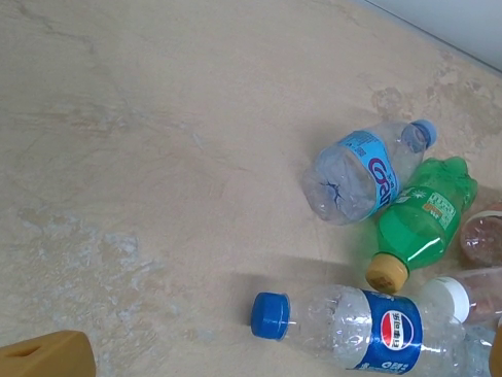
**Would lining up on the Pepsi bottle seen at (370, 332) mean heading right?**
Yes

**Forward gap along the gripper's axis between gripper tips and the Pepsi bottle seen at (370, 332)? Answer in a sentence.**
The approach-axis offset between the TCP and the Pepsi bottle seen at (370, 332) is 13.2 cm.

